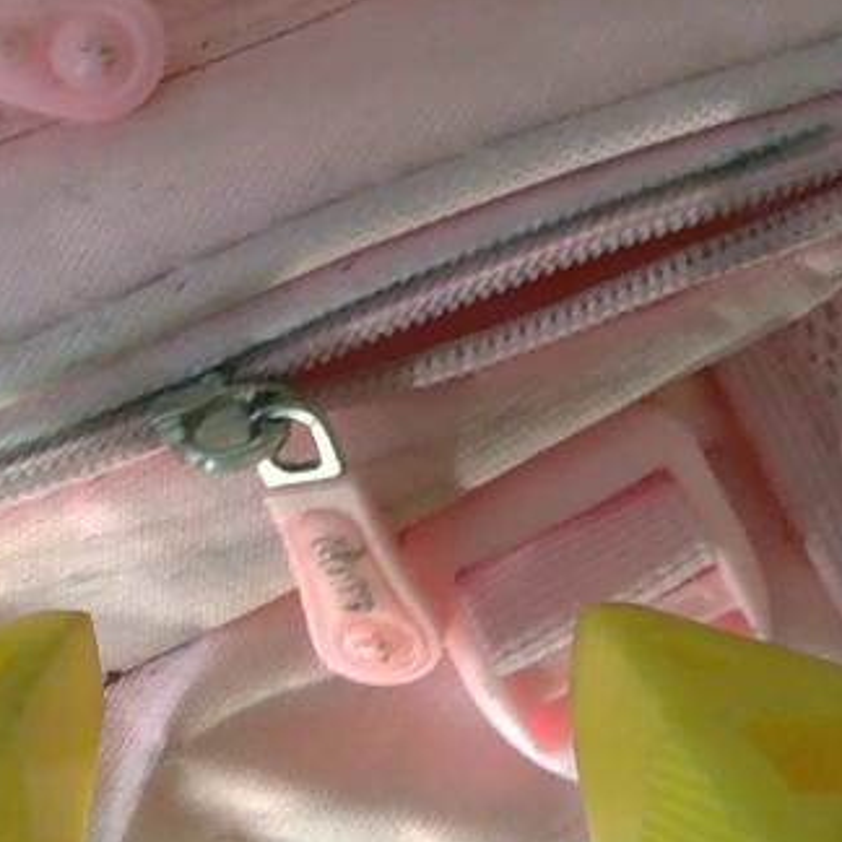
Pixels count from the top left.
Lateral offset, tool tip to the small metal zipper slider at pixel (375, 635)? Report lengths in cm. Right 0.5cm.
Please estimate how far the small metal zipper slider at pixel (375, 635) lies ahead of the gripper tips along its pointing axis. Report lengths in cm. 1.5cm.
